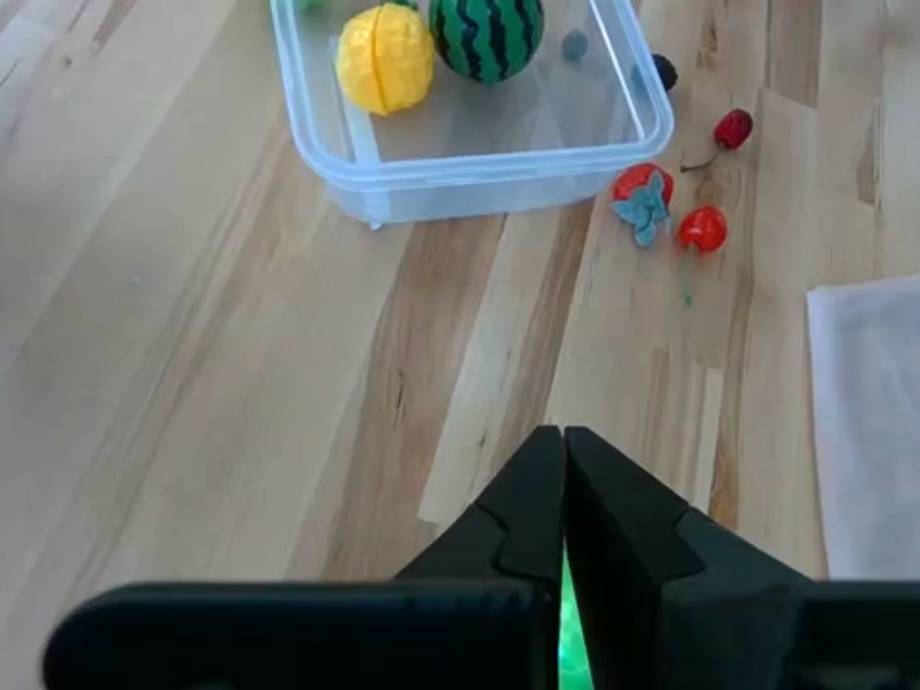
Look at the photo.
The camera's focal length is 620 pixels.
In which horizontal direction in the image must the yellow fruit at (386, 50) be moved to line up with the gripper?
right
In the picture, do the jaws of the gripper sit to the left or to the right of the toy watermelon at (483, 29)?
right
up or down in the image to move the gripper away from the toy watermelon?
down
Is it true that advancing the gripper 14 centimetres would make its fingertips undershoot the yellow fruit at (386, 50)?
Yes.
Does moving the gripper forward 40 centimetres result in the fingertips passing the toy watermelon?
Yes.
